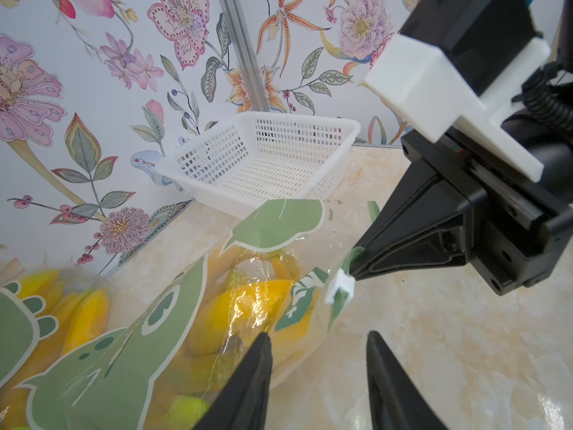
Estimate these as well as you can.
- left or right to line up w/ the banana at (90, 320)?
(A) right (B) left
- B
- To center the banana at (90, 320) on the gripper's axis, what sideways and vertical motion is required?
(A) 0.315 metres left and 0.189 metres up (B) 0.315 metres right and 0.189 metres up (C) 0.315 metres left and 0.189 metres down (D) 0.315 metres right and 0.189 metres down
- C
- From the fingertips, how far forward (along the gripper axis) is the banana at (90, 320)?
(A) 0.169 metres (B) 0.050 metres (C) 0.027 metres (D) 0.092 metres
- A
